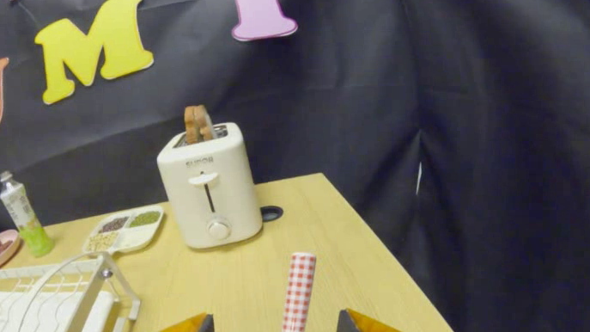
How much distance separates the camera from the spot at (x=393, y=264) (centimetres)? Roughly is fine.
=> 29cm.
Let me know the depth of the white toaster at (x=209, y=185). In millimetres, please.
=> 340mm.
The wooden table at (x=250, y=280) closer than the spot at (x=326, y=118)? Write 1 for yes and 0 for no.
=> 1
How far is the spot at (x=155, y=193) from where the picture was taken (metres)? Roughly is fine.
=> 0.66m.
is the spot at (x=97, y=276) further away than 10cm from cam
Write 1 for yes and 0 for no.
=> 1
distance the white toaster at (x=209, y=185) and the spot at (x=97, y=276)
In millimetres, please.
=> 189mm.
